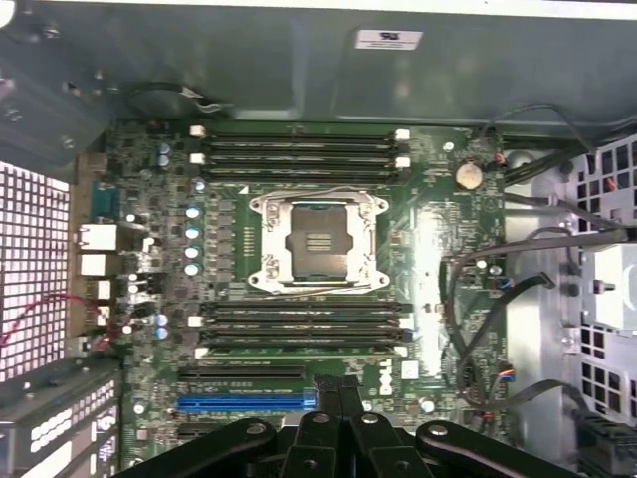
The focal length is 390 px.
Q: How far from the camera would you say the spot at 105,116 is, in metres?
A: Depth: 0.245 m.
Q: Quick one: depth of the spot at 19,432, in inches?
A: It's roughly 7.1 in from the lens.
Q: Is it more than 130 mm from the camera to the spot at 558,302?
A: yep
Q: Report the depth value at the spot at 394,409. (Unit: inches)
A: It's about 11.5 in away.
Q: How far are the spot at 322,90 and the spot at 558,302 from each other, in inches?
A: It comes to 10.0 in.
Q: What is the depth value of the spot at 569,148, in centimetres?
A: Roughly 31.7 cm.
